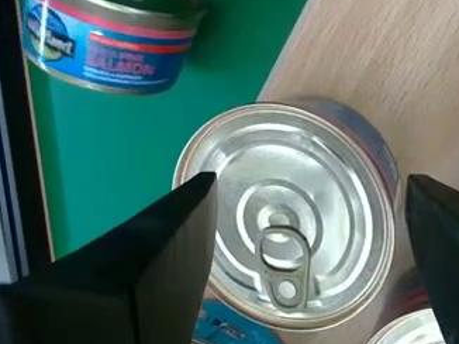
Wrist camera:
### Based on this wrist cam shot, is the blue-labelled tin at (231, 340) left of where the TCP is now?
Yes.

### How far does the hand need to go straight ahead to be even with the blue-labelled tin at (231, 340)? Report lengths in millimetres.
Approx. 59 millimetres.

